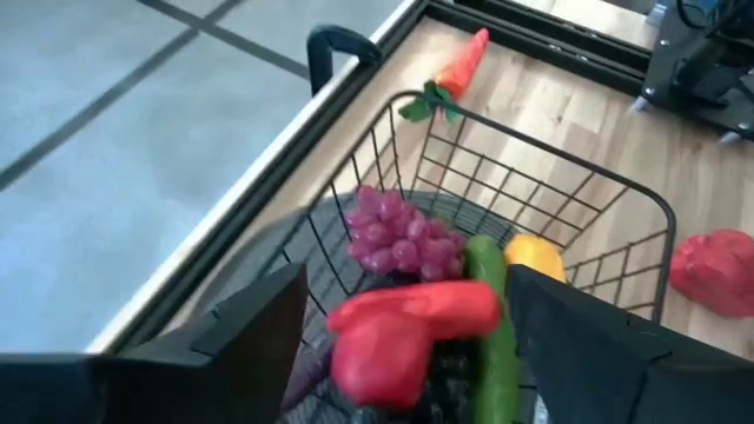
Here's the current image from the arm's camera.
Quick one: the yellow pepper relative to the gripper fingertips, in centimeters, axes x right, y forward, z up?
(11.8, 21.4, -1.2)
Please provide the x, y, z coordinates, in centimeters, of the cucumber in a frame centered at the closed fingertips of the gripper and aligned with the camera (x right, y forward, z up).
(7.5, 16.7, -10.9)
